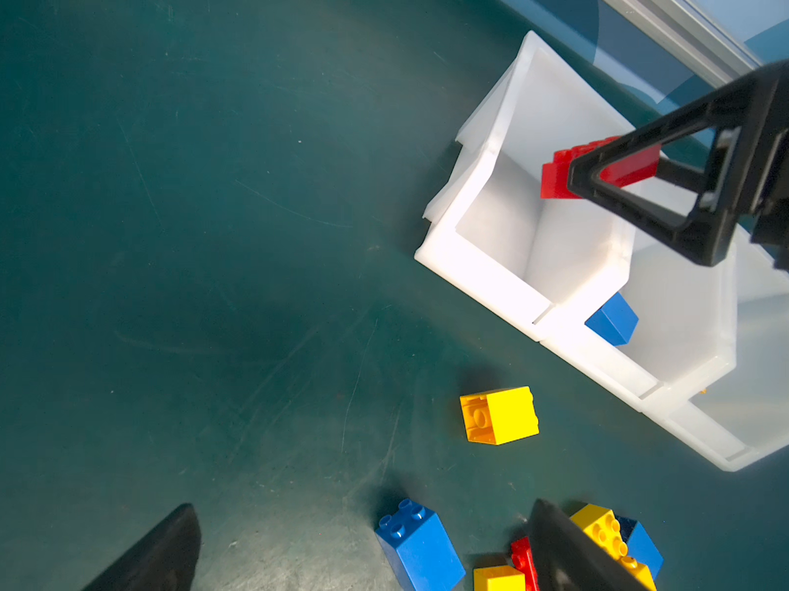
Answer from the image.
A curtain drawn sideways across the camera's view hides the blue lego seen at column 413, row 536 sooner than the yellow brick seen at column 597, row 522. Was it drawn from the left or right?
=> left
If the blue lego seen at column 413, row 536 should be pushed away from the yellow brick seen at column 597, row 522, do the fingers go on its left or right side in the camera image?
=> right
